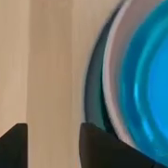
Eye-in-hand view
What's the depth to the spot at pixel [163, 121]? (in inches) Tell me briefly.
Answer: It's roughly 8.7 inches from the lens.
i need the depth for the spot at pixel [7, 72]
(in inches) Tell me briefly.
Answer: I'd estimate 12.2 inches.
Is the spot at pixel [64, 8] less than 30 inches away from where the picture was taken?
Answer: Yes
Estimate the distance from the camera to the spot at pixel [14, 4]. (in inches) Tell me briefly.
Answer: Its depth is about 13.1 inches.
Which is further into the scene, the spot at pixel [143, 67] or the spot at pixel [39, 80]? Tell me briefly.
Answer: The spot at pixel [39, 80] is the more distant one.
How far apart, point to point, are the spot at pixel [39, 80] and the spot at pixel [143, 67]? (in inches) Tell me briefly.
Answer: Around 4.3 inches, point to point.
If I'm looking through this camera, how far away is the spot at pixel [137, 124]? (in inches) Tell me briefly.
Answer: Maybe 8.7 inches.
